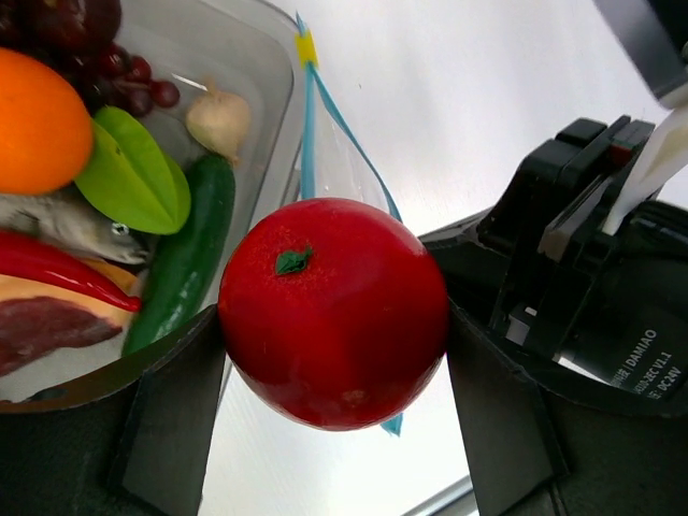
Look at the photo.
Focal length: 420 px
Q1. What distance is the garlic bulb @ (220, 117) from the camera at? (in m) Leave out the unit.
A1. 0.289

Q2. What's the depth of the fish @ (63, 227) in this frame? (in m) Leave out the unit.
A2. 0.264

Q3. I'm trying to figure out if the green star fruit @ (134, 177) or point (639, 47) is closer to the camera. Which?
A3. point (639, 47)

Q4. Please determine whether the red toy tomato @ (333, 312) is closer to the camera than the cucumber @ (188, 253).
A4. Yes

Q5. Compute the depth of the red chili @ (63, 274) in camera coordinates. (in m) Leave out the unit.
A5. 0.254

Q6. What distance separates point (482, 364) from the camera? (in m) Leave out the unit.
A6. 0.108

